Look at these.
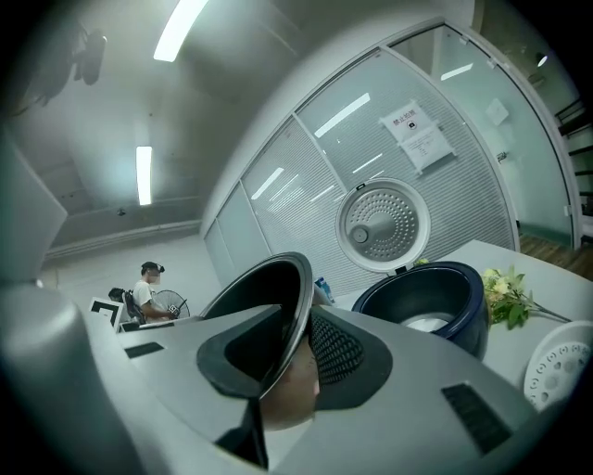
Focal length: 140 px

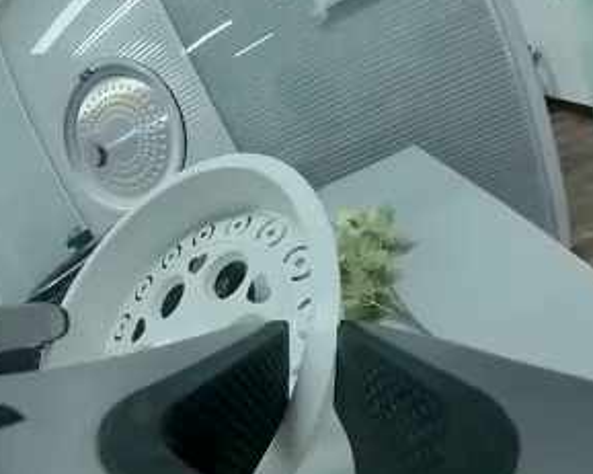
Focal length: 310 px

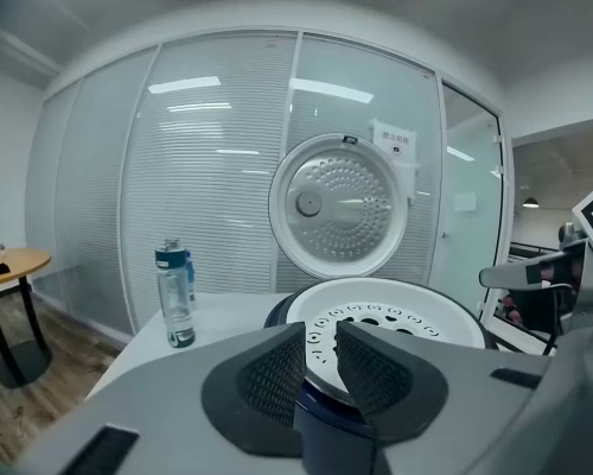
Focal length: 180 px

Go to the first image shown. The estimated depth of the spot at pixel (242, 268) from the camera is 2.16 metres.
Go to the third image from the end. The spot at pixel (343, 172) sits 1.02 metres from the camera.
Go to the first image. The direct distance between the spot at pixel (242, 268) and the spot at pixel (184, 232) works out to 1.98 metres.
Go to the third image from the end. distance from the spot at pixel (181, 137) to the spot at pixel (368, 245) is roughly 2.89 metres
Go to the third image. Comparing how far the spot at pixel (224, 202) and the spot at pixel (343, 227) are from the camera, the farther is the spot at pixel (224, 202).
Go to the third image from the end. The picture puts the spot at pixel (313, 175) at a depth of 1.17 metres.
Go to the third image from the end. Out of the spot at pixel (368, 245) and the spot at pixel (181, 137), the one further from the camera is the spot at pixel (181, 137).
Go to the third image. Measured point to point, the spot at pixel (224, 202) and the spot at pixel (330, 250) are 0.83 metres apart.
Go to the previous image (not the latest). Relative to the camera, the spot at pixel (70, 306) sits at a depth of 0.19 metres.
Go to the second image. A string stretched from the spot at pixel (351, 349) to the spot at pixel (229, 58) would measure 1.15 metres.
